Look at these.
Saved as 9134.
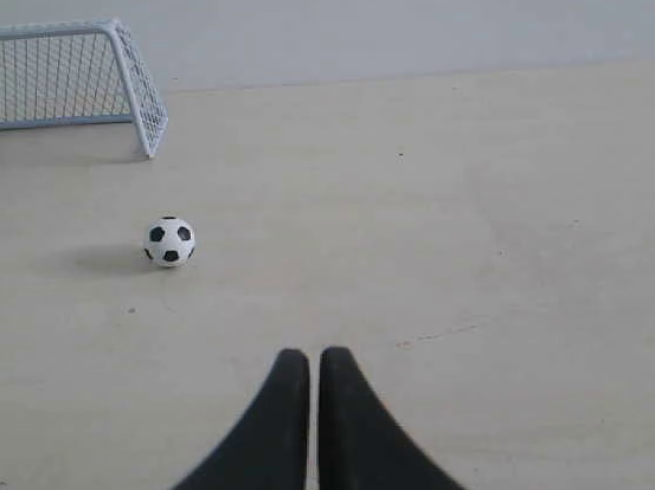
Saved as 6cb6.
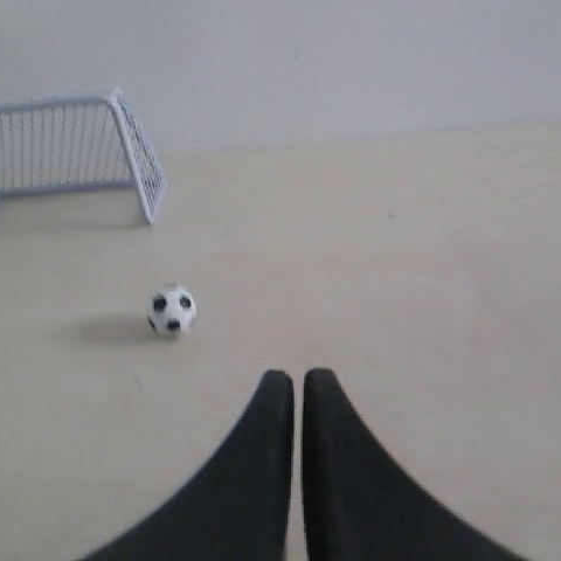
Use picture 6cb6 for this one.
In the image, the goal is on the left.
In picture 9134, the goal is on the left.
